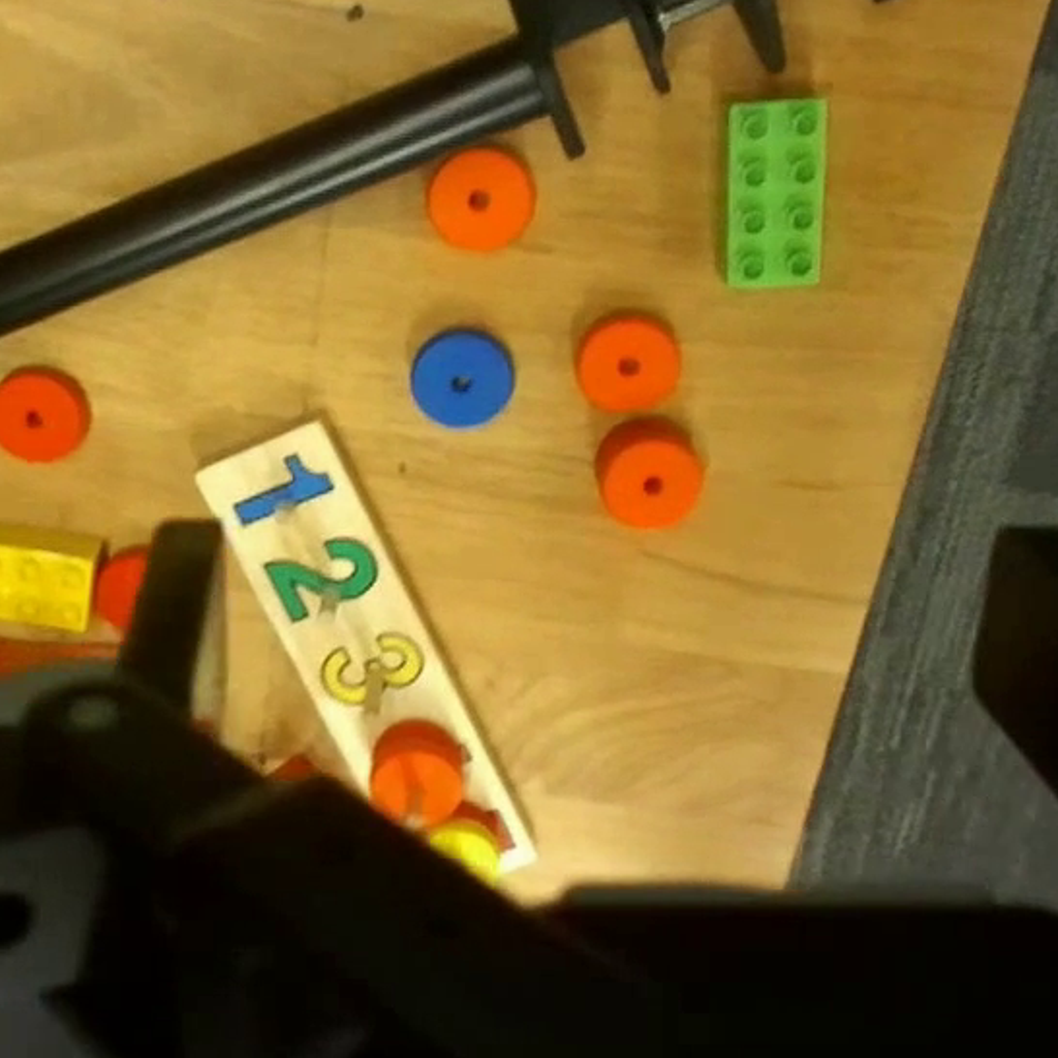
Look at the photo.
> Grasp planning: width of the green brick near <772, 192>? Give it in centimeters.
3.5 cm
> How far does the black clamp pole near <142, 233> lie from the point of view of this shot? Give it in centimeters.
47.7 cm
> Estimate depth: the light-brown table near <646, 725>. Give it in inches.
22.8 in
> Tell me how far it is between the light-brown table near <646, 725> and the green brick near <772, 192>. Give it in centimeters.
22.8 cm
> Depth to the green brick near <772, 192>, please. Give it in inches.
18.9 in
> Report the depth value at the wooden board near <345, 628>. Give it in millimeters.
560 mm
